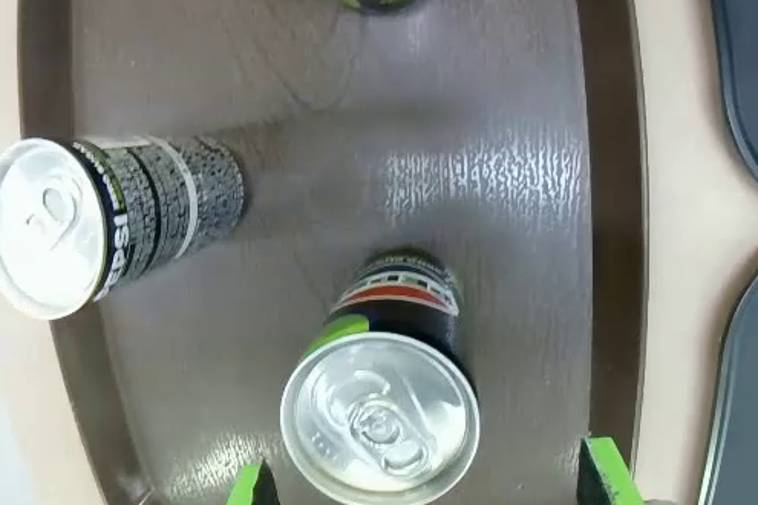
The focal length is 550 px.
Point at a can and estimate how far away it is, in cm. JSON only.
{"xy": [380, 418], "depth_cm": 13.8}
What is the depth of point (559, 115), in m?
0.223
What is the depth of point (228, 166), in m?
0.218
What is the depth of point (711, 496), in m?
0.277
